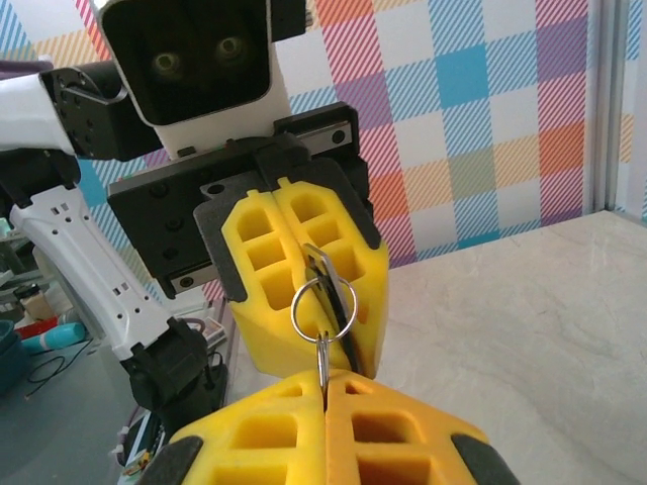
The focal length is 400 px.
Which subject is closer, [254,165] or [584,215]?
[254,165]

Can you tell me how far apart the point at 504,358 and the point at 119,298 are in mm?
455

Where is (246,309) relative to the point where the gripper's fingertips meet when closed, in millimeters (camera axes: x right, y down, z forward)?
(-22, -17, 18)

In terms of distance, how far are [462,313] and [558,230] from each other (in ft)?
0.96

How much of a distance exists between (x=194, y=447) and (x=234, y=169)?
101 mm

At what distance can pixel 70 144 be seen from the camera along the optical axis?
28.2 cm

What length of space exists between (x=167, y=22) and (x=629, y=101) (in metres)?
0.83

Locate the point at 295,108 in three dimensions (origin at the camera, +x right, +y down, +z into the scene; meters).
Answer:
(-0.039, -0.228, 0.670)

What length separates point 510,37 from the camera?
659 millimetres

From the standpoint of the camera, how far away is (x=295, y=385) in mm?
83

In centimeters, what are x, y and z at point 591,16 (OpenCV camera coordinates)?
(45.4, -37.8, 65.5)

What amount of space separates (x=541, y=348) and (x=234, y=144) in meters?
0.48

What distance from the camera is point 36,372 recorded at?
0.72 metres

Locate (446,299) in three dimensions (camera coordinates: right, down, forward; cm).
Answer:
(19.9, 8.7, 61.9)

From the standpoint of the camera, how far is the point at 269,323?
109 millimetres

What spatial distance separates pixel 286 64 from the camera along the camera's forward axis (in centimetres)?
64.2

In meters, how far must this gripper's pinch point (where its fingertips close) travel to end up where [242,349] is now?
0.57

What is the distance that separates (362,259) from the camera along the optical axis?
0.12 m

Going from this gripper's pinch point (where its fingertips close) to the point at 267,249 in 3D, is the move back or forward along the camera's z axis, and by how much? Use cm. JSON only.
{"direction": "forward", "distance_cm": 2.9}

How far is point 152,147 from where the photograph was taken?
24.1 centimetres

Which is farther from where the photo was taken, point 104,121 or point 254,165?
point 104,121

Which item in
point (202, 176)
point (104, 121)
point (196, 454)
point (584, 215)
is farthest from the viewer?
point (584, 215)

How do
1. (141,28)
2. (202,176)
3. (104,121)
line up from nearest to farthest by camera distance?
(141,28)
(202,176)
(104,121)

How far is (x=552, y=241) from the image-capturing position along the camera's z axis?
0.69 meters

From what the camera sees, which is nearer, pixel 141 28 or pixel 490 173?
pixel 141 28

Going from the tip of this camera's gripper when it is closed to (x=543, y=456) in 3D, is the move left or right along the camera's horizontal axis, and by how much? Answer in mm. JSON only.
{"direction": "right", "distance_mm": 210}

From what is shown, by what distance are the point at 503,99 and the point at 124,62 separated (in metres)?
0.74
